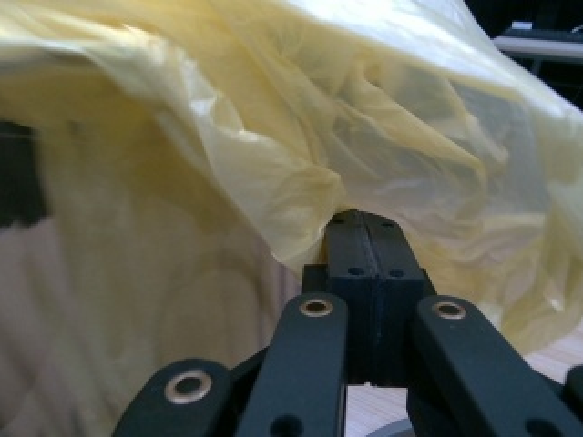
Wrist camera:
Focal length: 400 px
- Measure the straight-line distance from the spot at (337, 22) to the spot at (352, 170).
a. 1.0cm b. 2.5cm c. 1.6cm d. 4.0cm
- d
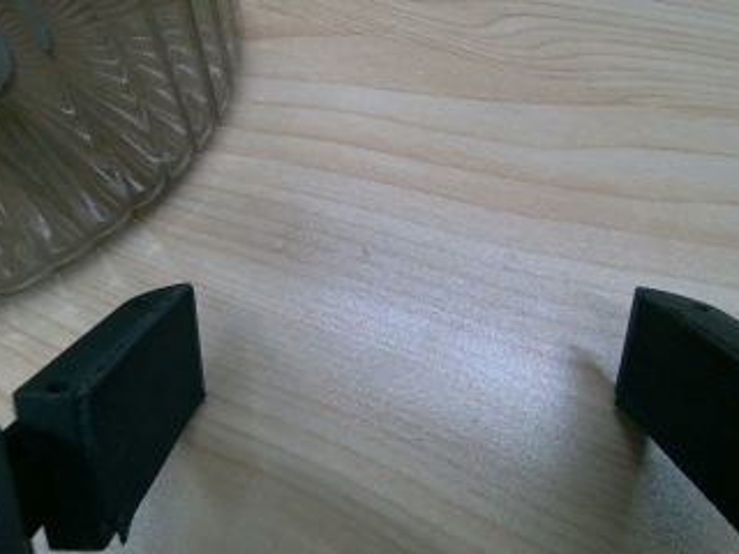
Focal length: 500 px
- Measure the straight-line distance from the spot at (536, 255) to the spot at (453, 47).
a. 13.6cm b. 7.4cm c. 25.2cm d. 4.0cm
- b
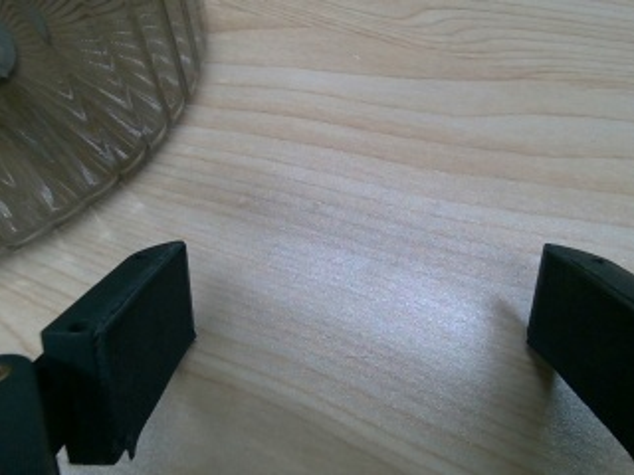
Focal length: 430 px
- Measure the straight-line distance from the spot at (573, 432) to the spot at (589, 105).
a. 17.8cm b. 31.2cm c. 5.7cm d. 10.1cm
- d
